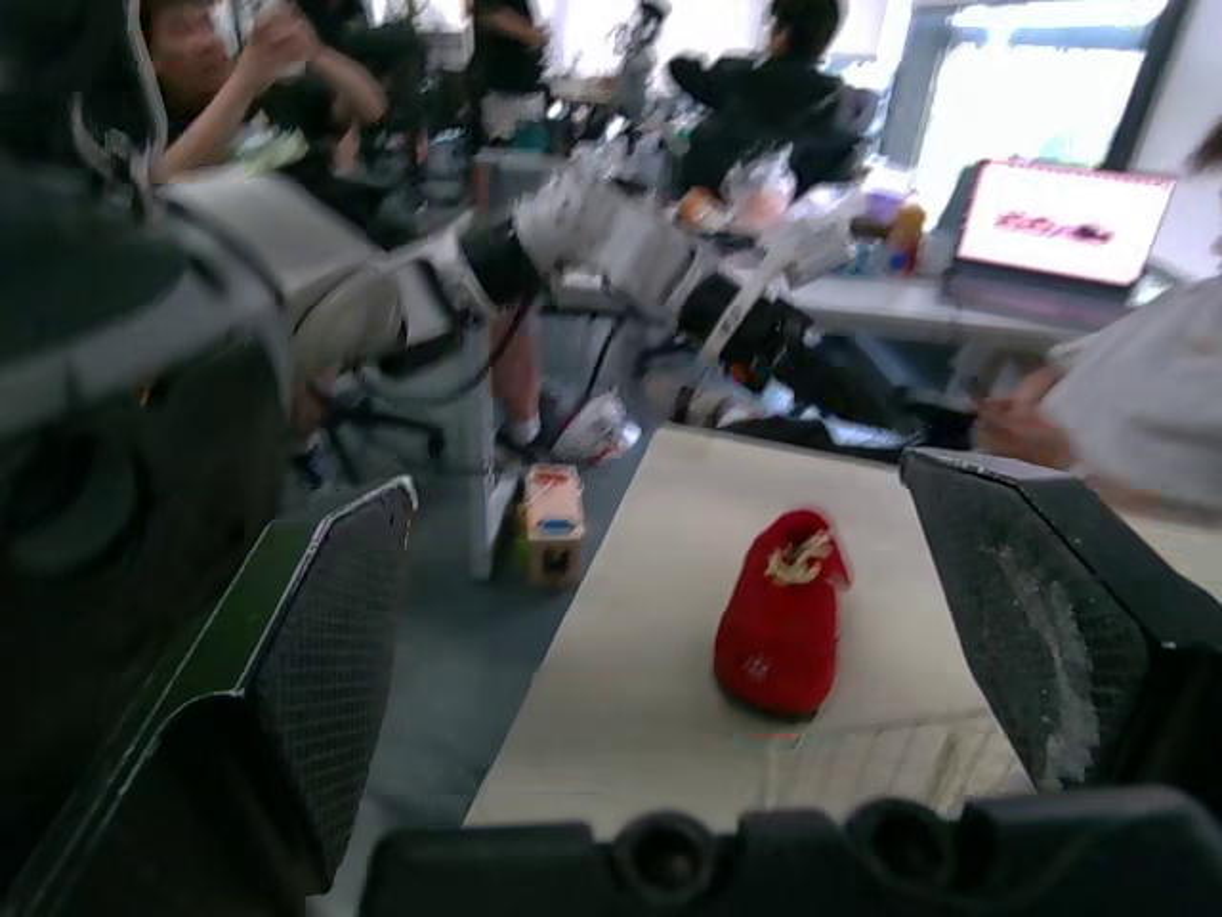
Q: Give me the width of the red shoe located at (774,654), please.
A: 0.066 m
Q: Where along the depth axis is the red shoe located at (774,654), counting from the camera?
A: 0.435 m
